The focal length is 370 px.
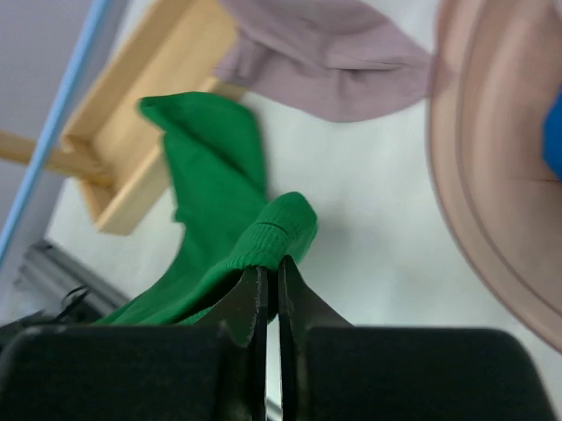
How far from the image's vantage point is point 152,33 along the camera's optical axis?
59.8 cm

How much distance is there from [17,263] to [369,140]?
731 mm

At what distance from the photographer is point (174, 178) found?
1.622 feet

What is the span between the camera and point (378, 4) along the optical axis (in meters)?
0.430

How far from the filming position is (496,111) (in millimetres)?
339

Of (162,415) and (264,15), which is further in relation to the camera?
(264,15)

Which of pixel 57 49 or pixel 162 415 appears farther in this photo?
pixel 57 49

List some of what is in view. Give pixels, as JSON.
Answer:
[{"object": "blue hanger", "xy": [52, 127]}]

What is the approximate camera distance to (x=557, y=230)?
11.21 inches

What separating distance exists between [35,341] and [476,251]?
0.822 ft

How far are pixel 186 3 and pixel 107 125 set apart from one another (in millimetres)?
253

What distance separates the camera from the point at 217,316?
0.084 metres

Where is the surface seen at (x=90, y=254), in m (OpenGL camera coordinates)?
(-0.326, -0.075, -0.616)

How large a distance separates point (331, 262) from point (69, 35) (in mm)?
659

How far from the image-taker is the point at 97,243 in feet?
2.012

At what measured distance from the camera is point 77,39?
2.269 feet

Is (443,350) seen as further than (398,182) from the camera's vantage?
No

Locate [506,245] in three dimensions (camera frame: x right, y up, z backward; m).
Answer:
(0.174, -0.027, -0.280)
